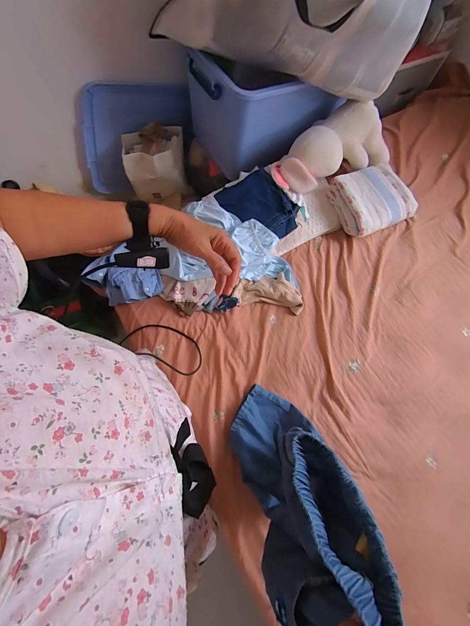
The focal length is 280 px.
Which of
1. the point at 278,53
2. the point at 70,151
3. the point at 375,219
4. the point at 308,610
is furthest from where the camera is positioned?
the point at 70,151

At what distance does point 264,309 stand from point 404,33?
2.419ft

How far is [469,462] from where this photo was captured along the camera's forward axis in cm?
67.2

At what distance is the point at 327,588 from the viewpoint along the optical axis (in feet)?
0.97

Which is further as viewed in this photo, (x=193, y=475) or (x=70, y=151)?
(x=70, y=151)

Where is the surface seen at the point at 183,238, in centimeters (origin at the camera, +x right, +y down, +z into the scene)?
(-7.1, -10.2, 38.2)

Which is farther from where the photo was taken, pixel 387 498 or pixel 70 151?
pixel 70 151

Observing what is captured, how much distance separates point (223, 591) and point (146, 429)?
0.86m

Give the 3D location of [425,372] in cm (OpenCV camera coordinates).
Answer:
(50.8, 15.8, 73.9)

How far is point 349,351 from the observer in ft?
2.47

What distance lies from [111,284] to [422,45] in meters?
1.32

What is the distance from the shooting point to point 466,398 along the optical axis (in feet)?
2.34

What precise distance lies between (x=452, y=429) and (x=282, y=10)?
3.364 feet

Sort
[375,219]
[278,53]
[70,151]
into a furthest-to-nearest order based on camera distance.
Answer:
[70,151], [375,219], [278,53]

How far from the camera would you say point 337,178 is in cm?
82.8

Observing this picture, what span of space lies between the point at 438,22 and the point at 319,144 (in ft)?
2.08

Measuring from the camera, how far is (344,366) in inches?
29.14

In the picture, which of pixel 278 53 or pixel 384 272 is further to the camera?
pixel 384 272

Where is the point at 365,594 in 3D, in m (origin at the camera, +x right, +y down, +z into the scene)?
(0.111, 0.240, 0.237)

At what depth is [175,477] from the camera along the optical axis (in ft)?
0.85

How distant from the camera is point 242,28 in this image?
1.994ft

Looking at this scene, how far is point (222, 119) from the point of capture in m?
0.89

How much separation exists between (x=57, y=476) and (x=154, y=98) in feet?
3.88
